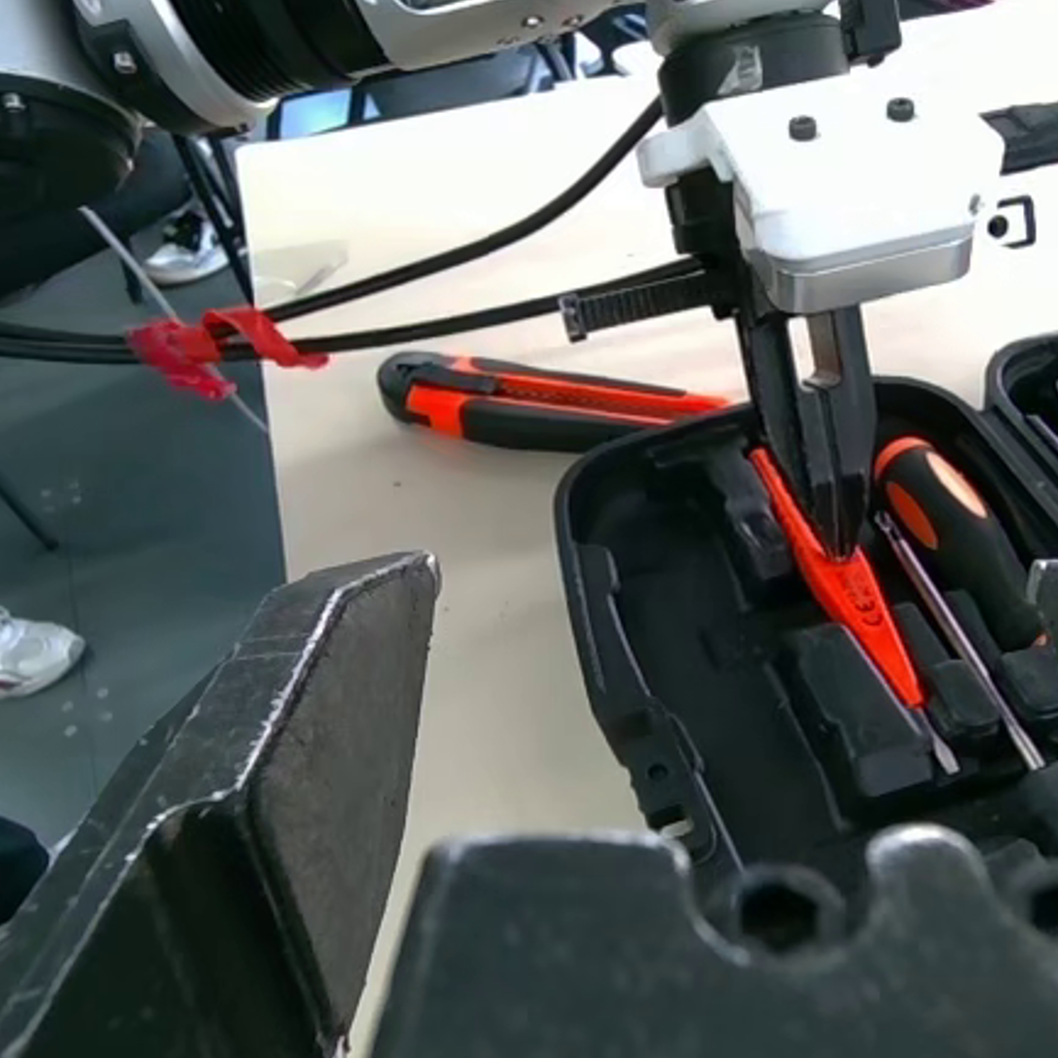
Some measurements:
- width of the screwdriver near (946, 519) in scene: 2 cm
